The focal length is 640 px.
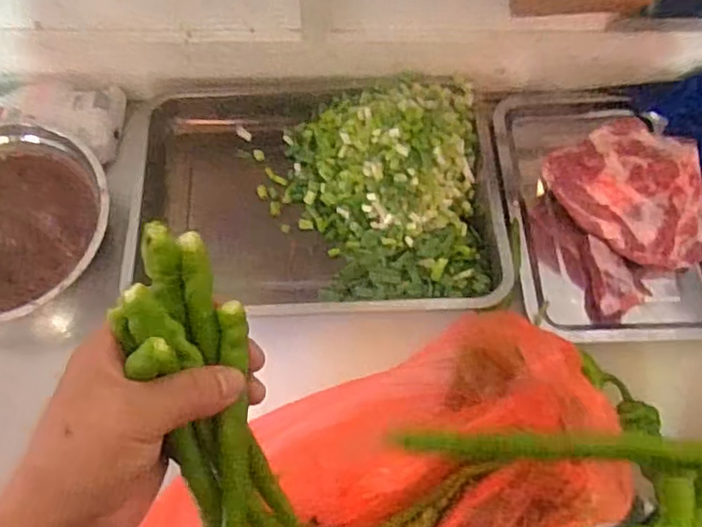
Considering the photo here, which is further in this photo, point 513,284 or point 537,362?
point 513,284

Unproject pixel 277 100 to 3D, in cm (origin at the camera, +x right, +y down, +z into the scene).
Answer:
(-9.0, -19.8, 77.5)

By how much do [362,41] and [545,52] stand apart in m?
0.202

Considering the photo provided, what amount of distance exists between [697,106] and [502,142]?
20.9 centimetres

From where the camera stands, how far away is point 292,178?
2.436ft

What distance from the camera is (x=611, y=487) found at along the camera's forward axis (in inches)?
20.98

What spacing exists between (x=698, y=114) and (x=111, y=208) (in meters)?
0.651

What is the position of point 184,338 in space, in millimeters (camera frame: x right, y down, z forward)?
(-90, 40, 341)

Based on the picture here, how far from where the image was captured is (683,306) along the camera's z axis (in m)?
0.687

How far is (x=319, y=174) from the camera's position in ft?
2.369

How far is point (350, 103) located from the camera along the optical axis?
0.732m

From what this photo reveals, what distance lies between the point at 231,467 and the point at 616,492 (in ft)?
1.105

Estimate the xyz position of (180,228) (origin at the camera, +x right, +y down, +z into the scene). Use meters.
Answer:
(-0.192, -0.040, 0.712)

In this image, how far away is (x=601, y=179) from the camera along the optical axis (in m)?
0.640

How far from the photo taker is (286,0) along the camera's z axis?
0.646 m

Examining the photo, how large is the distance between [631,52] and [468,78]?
0.173 m

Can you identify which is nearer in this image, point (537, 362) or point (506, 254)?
point (537, 362)

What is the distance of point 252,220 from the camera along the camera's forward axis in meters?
0.724

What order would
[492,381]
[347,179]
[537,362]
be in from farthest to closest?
[347,179] → [492,381] → [537,362]

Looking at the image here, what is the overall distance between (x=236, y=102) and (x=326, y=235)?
0.209 m

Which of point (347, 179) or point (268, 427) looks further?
point (347, 179)

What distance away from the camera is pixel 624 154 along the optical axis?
2.153ft

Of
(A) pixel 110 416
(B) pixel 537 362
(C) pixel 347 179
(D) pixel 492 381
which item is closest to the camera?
(A) pixel 110 416
